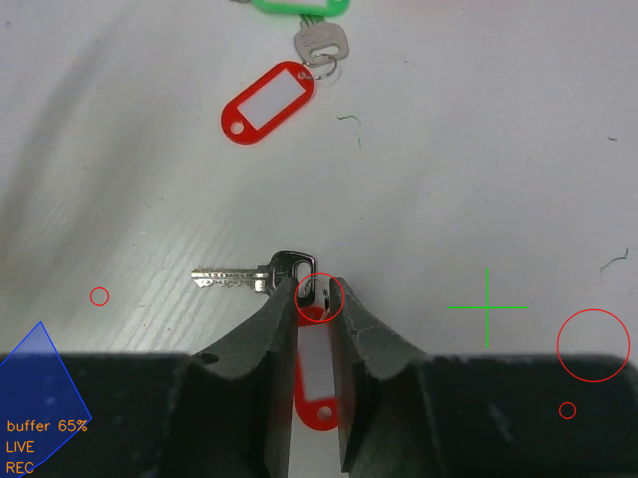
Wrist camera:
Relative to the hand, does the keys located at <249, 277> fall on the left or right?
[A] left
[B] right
A
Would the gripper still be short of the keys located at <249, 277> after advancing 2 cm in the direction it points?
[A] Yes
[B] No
B
